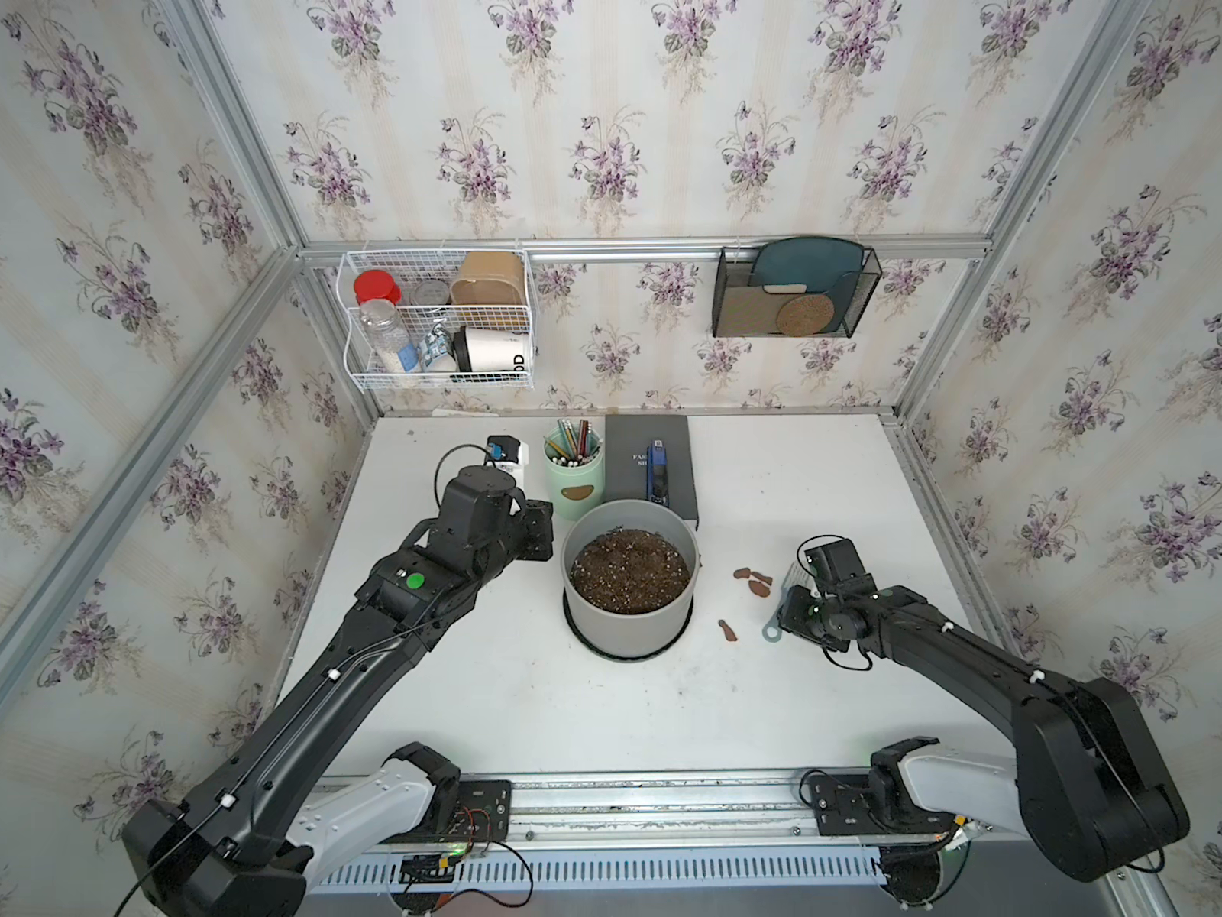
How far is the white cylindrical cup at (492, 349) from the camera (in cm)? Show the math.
Real span ≈ 13.7 cm
Opposite edges: (450, 349), (533, 349)
Span in pixels = 533 - 450 = 83 px
Focal length ≈ 560 px
Distance from the camera = focal length * real span / span in pixels = 560 * 13.7 / 83 = 92.4 cm
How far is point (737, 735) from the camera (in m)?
0.817
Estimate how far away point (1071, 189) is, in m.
0.830
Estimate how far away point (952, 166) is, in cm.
89.4
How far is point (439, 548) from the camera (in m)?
0.532
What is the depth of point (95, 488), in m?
0.608
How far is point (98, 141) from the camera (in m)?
0.617
